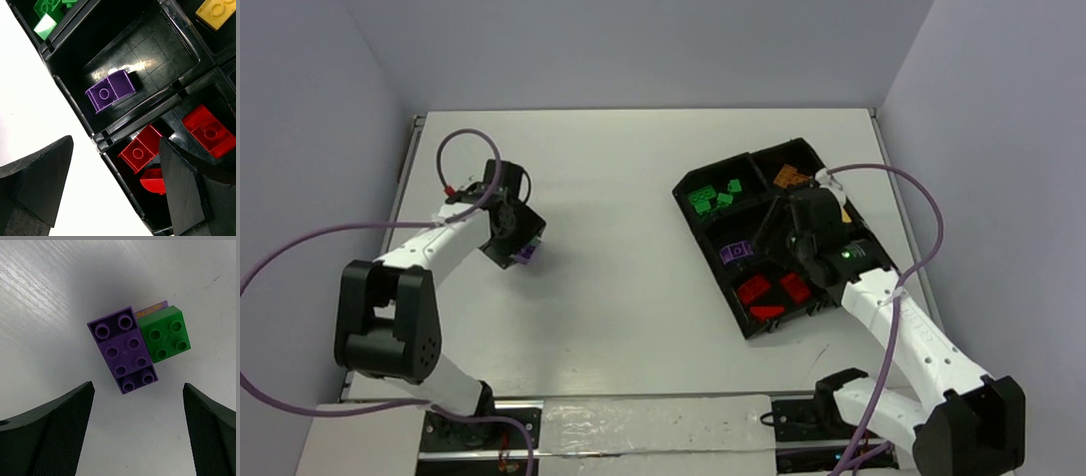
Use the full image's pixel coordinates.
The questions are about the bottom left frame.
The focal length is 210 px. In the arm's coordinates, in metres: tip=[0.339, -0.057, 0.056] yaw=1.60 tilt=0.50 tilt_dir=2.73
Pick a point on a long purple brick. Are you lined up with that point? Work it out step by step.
Long purple brick: pixel (123, 350)
Spot straight below the gripper: (134, 378)
Gap right in the picture ≈ -0.008 m
Gap up in the picture ≈ 0.024 m
Picture right, in the arm's axes = (cos(yaw), sin(yaw)) = (cos(1.60), sin(1.60)) = (-0.029, 1.000)
Picture up, in the arm's axes = (-sin(yaw), cos(yaw)) = (-1.000, -0.029)
Move = gap right × picture right + gap up × picture up = -0.008 × (-0.029, 1.000) + 0.024 × (-1.000, -0.029) = (-0.024, -0.009) m
Target = tip + move = (0.339, -0.057) + (-0.024, -0.009) = (0.315, -0.066) m
Distance to move = √((-0.024)² + (-0.009)²) = 0.026 m
Lined up (within 0.02 m)? 0.026 ≥ 0.02, so no
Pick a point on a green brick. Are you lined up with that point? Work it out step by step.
Green brick: pixel (166, 334)
Spot straight below the gripper: (134, 378)
Gap right in the picture ≈ 0.023 m
Gap up in the picture ≈ 0.034 m
Picture right, in the arm's axes = (cos(yaw), sin(yaw)) = (cos(1.60), sin(1.60)) = (-0.029, 1.000)
Picture up, in the arm's axes = (-sin(yaw), cos(yaw)) = (-1.000, -0.029)
Move = gap right × picture right + gap up × picture up = 0.023 × (-0.029, 1.000) + 0.034 × (-1.000, -0.029) = (-0.035, 0.022) m
Target = tip + move = (0.339, -0.057) + (-0.035, 0.022) = (0.304, -0.035) m
Distance to move = √((-0.035)² + 0.022²) = 0.041 m
Lined up (within 0.02 m)? 0.041 ≥ 0.02, so no
